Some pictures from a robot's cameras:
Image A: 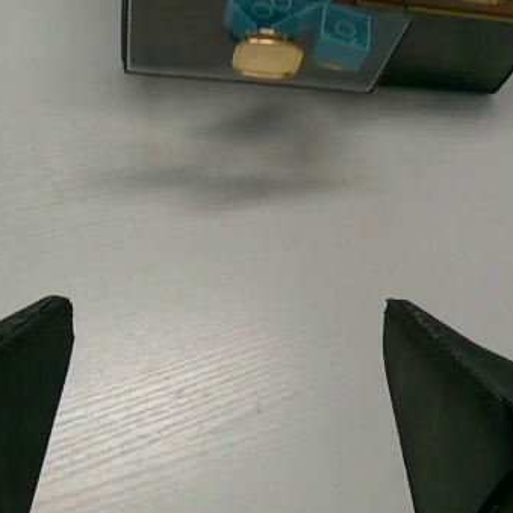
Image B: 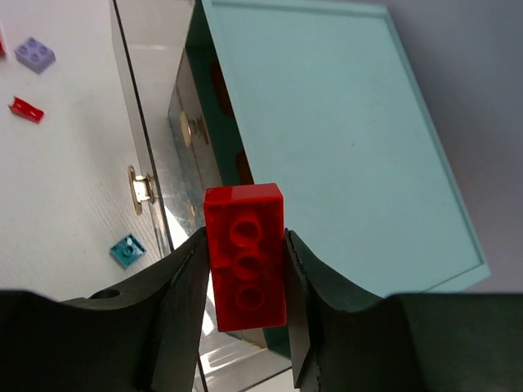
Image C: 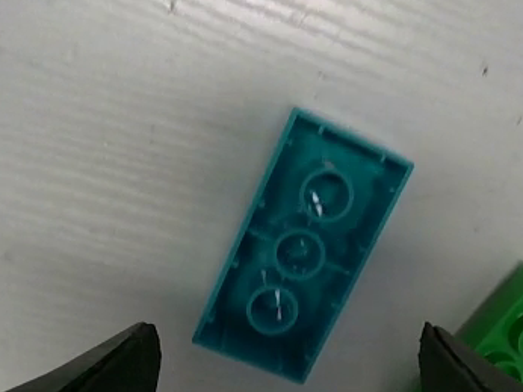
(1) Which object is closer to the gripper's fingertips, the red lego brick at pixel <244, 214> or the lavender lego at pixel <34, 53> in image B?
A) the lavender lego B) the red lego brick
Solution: B) the red lego brick
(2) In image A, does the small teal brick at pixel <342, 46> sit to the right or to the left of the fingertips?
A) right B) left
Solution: A) right
